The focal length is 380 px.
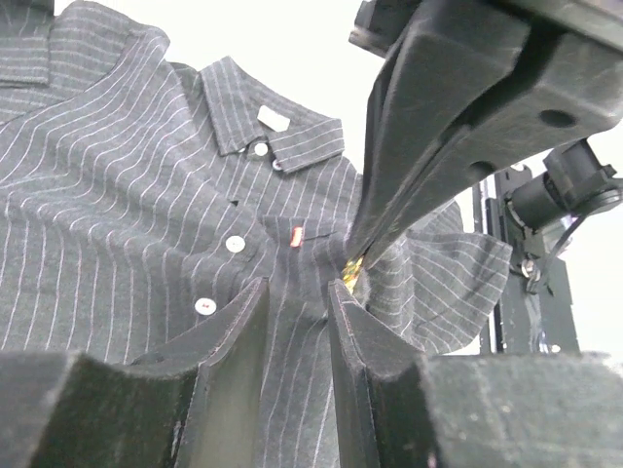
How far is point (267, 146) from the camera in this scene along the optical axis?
363mm

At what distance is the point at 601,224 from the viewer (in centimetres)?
60.4

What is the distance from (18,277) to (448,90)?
0.904 feet

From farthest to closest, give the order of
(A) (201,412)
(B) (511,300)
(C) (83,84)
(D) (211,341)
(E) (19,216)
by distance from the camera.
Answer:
(B) (511,300) → (C) (83,84) → (E) (19,216) → (D) (211,341) → (A) (201,412)

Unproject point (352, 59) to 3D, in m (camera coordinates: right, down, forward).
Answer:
(0.052, -0.240, 0.511)

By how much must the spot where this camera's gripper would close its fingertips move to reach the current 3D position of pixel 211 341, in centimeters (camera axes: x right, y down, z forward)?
(-1.7, 0.5, -6.3)

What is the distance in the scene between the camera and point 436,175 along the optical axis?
122mm

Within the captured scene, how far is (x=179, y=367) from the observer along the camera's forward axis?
0.222 feet

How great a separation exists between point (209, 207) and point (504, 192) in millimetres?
410

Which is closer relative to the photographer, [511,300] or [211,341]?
[211,341]

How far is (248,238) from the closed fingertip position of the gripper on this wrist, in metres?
0.140

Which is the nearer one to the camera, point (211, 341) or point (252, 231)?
point (211, 341)

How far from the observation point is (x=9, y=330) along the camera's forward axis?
0.229 m

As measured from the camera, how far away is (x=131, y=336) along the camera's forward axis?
0.829 ft

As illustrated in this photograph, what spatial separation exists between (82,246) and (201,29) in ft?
0.944

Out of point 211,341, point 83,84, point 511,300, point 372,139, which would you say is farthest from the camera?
point 511,300

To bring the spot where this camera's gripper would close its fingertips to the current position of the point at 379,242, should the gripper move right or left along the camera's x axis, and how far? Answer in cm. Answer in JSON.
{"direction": "right", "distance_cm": 3.4}

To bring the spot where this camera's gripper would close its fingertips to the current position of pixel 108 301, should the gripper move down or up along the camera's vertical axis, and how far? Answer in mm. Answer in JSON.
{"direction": "down", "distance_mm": 24}

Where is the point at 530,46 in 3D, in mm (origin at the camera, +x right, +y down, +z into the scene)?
(46, -41, 80)

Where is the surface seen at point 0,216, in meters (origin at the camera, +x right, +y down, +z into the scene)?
(-0.207, -0.014, 0.249)

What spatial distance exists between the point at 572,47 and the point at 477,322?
0.314 meters

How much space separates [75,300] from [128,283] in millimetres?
34

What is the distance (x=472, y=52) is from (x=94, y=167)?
290mm

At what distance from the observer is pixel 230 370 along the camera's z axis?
0.083 meters

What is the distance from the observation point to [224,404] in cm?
7.8

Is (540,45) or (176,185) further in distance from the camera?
(176,185)

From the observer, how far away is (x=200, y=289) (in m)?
0.259
